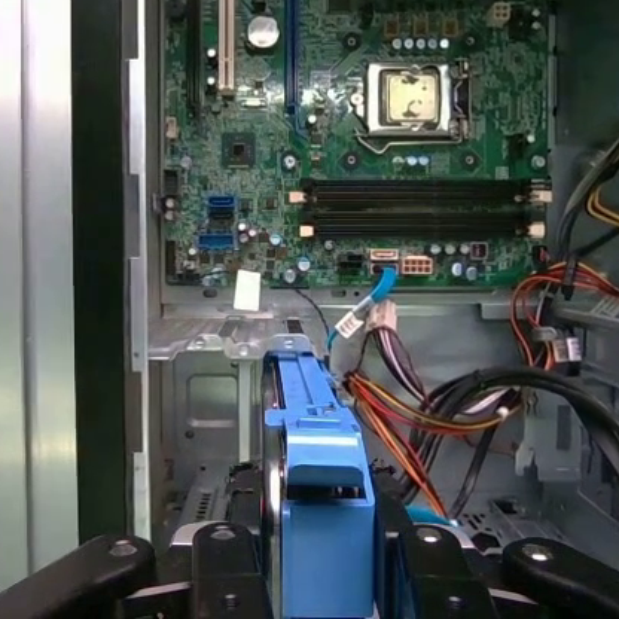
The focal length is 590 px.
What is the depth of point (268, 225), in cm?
37.7
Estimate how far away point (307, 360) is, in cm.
22.0
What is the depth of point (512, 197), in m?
0.37
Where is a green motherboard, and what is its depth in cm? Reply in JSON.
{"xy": [356, 57], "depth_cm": 37.3}
